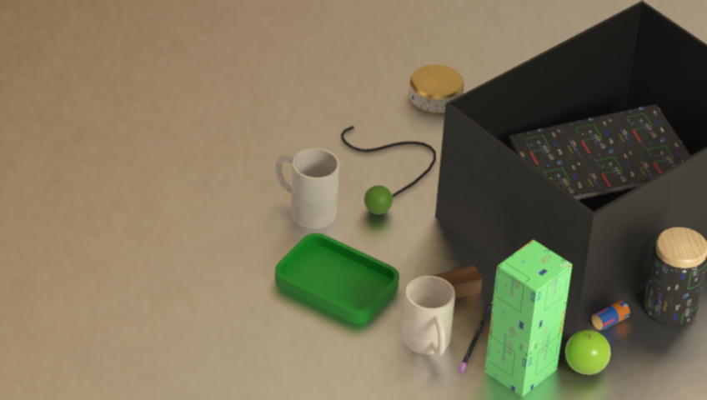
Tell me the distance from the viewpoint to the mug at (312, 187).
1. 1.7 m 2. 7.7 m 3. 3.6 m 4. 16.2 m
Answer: 3
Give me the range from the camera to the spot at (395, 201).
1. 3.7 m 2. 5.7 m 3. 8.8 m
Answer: 1
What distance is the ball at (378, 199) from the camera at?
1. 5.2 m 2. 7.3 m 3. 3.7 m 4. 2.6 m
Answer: 3
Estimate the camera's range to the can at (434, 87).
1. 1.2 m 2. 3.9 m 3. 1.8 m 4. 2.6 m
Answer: 2
